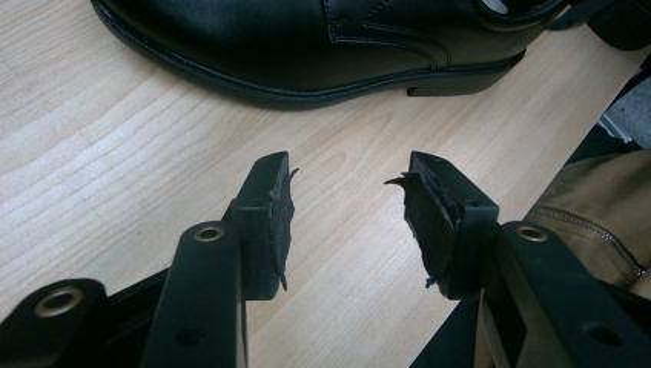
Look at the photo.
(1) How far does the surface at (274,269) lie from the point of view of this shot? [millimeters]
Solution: 85 millimeters
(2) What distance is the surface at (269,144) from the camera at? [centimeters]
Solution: 21.8 centimeters
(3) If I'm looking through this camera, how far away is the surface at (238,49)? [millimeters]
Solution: 189 millimeters
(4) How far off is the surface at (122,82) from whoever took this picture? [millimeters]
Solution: 206 millimeters
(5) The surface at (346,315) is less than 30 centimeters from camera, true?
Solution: yes
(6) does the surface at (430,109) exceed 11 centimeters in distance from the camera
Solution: yes
